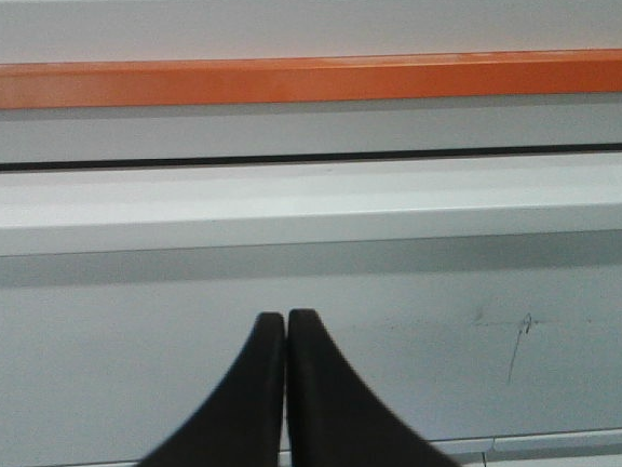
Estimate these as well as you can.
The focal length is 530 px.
How far into the scene is the point at (134, 49), counting from the camera?
Answer: 31.1 cm.
How far into the scene is the point at (411, 352), counting from the camera?
Answer: 37.6 cm.
How far into the scene is the point at (21, 212), counting from the camera?
Answer: 29.7 cm.
How far into the scene is the point at (569, 270), counting from the camera?
Answer: 35.8 cm.
